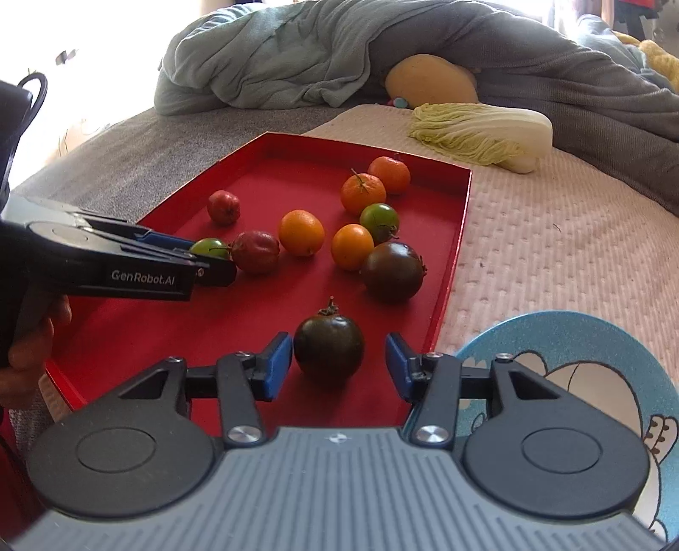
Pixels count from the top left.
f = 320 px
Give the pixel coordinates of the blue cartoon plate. x=594, y=382
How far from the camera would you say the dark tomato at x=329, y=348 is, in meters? Roughly 0.139 meters.
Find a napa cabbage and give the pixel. x=484, y=136
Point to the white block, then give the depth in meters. Not visible.
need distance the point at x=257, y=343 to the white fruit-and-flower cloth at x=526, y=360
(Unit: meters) White fruit-and-flower cloth not visible.
